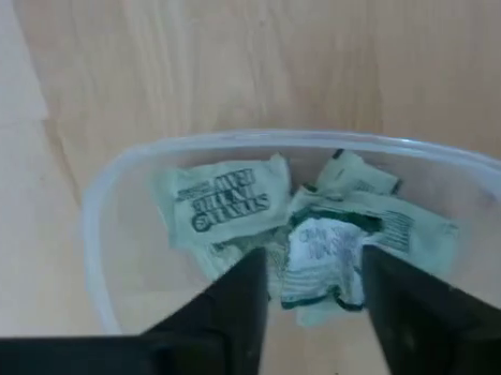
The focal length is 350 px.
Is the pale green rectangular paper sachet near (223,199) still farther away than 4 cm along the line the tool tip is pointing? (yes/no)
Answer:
no
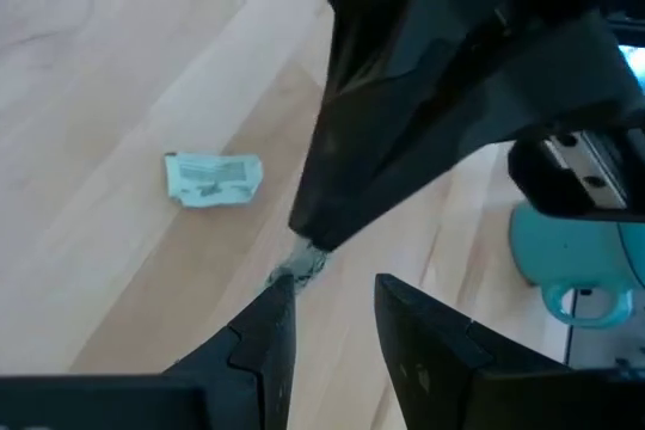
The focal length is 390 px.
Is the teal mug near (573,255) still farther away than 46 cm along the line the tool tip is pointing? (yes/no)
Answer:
no
